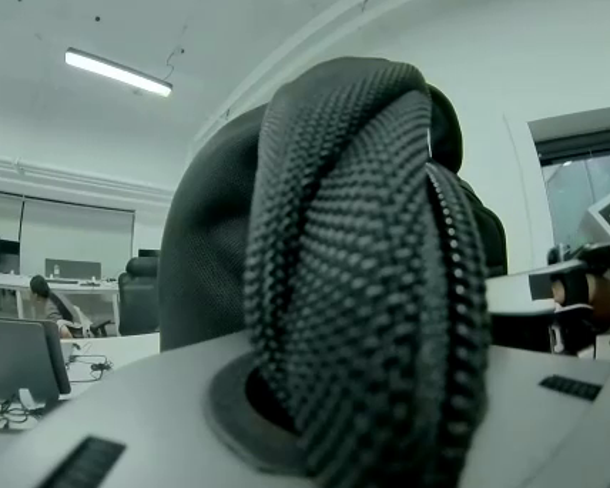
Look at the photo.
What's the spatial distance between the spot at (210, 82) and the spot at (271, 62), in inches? About 48.2 in, straight-line.
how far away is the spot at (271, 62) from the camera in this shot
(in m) The depth is 1.457 m.
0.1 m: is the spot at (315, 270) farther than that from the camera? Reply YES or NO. NO
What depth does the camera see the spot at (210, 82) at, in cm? Around 215.2 cm.
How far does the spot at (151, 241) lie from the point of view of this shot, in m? The camera is 3.060 m from the spot at (151, 241).
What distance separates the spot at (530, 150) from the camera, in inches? The depth is 24.2 in.
